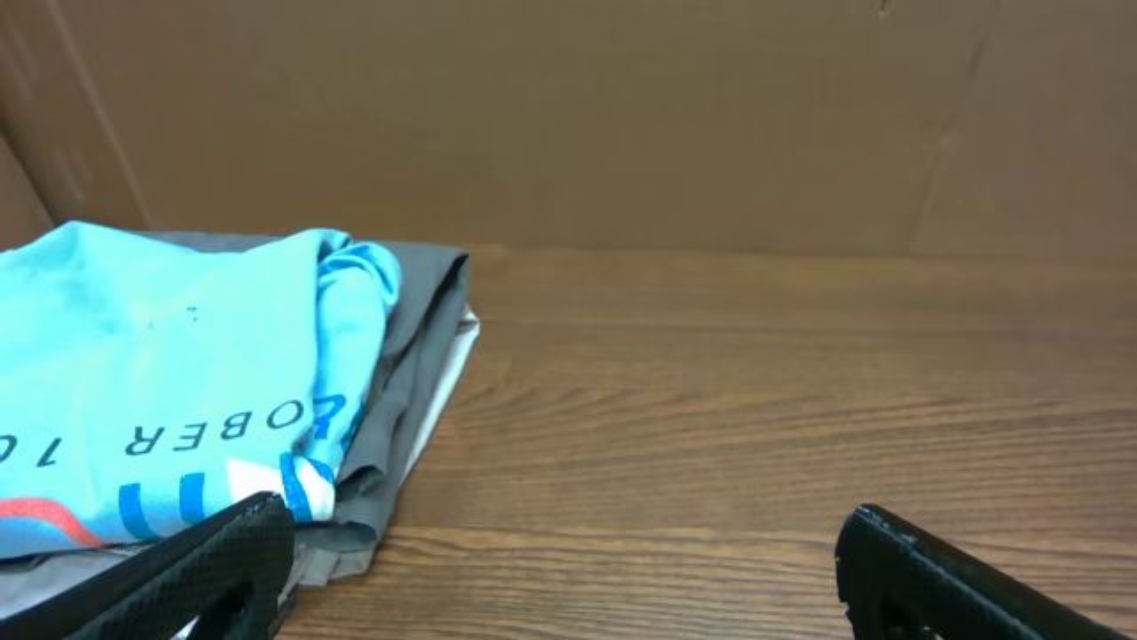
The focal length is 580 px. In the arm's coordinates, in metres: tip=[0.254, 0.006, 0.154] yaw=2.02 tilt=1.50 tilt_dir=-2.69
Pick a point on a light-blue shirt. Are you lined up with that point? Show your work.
Light-blue shirt: pixel (162, 358)
Spot straight below the gripper: below the image
Error right in the image ≈ -0.177 m
Error up in the image ≈ 0.145 m
Image right, in the arm's axes = (cos(yaw), sin(yaw)) = (cos(2.02), sin(2.02)) = (-0.434, 0.901)
Image up, in the arm's axes = (-sin(yaw), cos(yaw)) = (-0.901, -0.434)
Move = error right × image right + error up × image up = -0.177 × (-0.434, 0.901) + 0.145 × (-0.901, -0.434) = (-0.054, -0.222) m
Target = tip + move = (0.254, 0.006) + (-0.054, -0.222) = (0.200, -0.216) m
Length of the move = √((-0.054)² + (-0.222)²) = 0.228 m
Lined up (within 0.02 m)? 0.228 ≥ 0.02, so no
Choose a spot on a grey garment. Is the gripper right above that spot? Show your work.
Grey garment: pixel (418, 358)
Spot straight below the gripper: below the image
Error right in the image ≈ -0.087 m
Error up in the image ≈ 0.229 m
Image right, in the arm's axes = (cos(yaw), sin(yaw)) = (cos(2.02), sin(2.02)) = (-0.434, 0.901)
Image up, in the arm's axes = (-sin(yaw), cos(yaw)) = (-0.901, -0.434)
Move = error right × image right + error up × image up = -0.087 × (-0.434, 0.901) + 0.229 × (-0.901, -0.434) = (-0.169, -0.178) m
Target = tip + move = (0.254, 0.006) + (-0.169, -0.178) = (0.085, -0.172) m
Length of the move = √((-0.169)² + (-0.178)²) = 0.245 m
Lined up (within 0.02 m)? 0.245 ≥ 0.02, so no
